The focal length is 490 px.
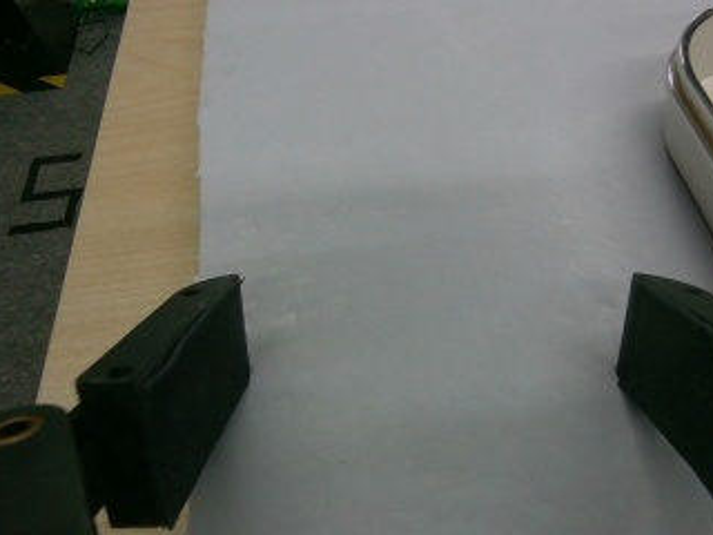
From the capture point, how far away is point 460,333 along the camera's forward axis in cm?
11.0

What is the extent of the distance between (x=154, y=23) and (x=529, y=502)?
0.22 meters

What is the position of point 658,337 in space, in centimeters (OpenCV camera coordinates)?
(5.1, 1.2, 7.7)

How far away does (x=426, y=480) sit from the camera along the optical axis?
0.10 metres

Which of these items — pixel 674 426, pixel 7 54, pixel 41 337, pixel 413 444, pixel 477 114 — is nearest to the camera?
pixel 674 426

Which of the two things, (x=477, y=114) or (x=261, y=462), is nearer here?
(x=261, y=462)

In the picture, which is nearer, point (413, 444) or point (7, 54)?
point (413, 444)

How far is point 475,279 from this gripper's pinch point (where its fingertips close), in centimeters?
1.2

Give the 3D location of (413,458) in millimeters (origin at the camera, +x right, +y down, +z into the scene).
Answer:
(12, 39, 97)

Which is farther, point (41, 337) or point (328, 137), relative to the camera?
point (41, 337)

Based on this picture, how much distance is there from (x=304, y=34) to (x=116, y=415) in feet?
0.48

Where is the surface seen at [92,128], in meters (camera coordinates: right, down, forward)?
(-0.524, -0.278, 1.007)

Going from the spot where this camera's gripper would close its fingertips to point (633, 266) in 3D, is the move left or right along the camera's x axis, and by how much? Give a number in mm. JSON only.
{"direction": "right", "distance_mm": 50}

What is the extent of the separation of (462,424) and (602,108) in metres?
0.11

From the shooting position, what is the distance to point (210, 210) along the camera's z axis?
0.437 feet

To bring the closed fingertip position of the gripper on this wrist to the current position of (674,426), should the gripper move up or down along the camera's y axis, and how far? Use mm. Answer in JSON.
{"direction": "down", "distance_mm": 18}

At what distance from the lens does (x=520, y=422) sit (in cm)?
9.8

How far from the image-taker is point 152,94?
0.601ft

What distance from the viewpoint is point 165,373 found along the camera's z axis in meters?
0.07

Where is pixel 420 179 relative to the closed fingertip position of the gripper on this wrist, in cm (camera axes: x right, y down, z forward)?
(-0.1, -3.2, 2.1)

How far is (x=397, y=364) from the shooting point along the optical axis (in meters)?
0.11

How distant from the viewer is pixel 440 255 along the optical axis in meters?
0.12

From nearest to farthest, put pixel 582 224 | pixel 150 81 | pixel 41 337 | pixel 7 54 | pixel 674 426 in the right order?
pixel 674 426 < pixel 582 224 < pixel 150 81 < pixel 41 337 < pixel 7 54

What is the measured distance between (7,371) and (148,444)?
34.26 inches

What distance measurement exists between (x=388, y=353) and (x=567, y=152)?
0.08 m

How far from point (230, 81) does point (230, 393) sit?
10.7cm

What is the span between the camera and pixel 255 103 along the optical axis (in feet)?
0.50
